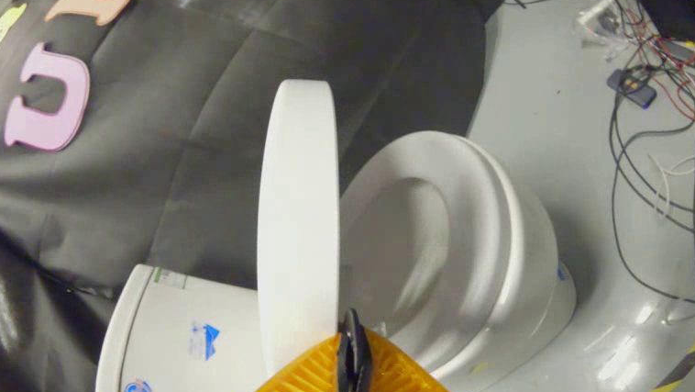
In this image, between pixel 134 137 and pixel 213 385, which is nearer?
pixel 213 385

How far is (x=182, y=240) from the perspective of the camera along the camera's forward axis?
0.664m

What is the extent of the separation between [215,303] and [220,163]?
1.140 feet

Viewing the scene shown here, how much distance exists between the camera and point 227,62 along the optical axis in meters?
0.552

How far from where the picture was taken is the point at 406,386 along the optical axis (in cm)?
8.7

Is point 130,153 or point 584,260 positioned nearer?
point 584,260

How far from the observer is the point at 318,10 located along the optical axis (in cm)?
56.2

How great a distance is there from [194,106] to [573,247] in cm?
80.4

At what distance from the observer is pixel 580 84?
47.9 centimetres

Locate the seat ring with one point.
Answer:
(486, 225)

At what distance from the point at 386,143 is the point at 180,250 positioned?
60.5 centimetres

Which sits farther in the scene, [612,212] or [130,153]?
[130,153]

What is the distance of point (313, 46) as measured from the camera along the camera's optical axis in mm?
592

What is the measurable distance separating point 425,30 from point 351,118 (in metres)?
0.349

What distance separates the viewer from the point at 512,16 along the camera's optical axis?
2.448ft

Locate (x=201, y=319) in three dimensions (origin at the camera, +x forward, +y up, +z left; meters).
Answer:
(0.413, -0.227, 0.244)

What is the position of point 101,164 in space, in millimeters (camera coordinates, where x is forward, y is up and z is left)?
(535, 101, 587)

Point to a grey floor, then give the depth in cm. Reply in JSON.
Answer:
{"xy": [550, 106], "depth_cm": 55.0}

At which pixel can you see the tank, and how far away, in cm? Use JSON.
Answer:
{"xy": [174, 335], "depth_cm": 35.6}

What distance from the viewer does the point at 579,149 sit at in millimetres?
453
